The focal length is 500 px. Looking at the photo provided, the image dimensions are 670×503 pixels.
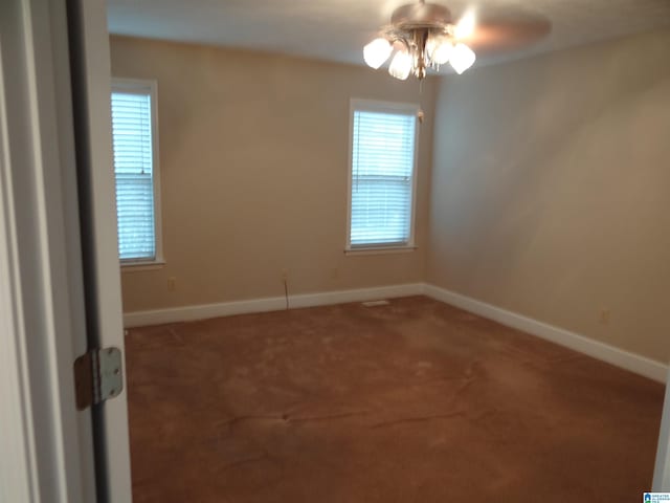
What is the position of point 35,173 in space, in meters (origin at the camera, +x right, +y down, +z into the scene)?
(-0.43, -0.11, 0.71)

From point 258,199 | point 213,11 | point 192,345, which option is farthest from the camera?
point 258,199

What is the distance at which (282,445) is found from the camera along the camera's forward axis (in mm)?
2637

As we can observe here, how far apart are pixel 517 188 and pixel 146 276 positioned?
3.46 meters

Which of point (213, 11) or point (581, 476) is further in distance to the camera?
point (213, 11)

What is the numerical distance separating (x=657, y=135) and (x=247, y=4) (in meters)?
2.94

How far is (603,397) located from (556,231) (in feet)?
4.87

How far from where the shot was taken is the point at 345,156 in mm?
5133

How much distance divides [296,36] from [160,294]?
2.54 m

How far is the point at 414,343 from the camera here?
13.8 ft

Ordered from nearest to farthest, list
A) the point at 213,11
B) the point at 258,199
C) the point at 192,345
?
the point at 213,11
the point at 192,345
the point at 258,199

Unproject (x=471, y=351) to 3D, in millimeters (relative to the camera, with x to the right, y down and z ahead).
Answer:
(1112, 814, 4043)

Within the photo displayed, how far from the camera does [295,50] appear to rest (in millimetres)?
4438

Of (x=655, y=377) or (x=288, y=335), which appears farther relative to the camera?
(x=288, y=335)

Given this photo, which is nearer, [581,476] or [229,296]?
[581,476]

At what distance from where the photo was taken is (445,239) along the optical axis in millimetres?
5500

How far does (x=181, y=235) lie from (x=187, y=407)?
1.92 meters

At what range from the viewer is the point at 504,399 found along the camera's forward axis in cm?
321

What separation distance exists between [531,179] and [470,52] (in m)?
1.78

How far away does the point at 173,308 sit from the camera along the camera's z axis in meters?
4.61

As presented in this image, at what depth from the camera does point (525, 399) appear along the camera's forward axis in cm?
322

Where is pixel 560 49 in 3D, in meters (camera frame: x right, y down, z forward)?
(1.84, -1.65, 4.05)

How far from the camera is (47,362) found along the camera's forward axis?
76cm
